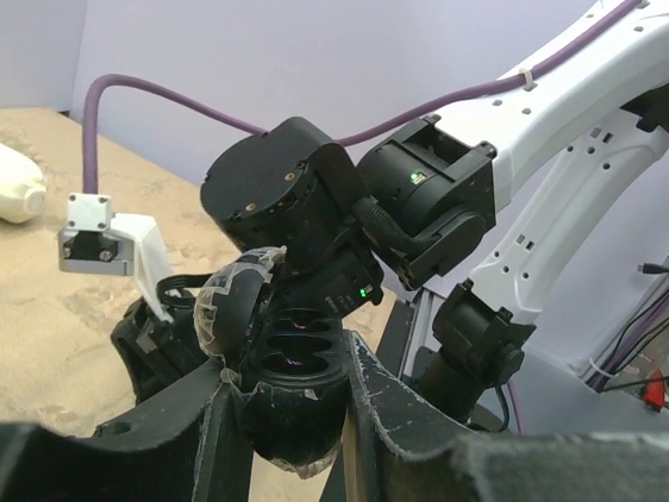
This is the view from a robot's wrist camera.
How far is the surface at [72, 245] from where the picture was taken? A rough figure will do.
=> The depth is 0.23m.
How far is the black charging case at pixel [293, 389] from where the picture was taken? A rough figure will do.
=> The depth is 0.09m.
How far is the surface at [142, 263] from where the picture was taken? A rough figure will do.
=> The depth is 0.24m.
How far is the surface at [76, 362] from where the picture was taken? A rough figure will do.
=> The depth is 0.37m.
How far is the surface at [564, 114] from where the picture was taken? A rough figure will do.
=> The depth is 0.29m.
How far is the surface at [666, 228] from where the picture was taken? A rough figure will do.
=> The depth is 0.65m.
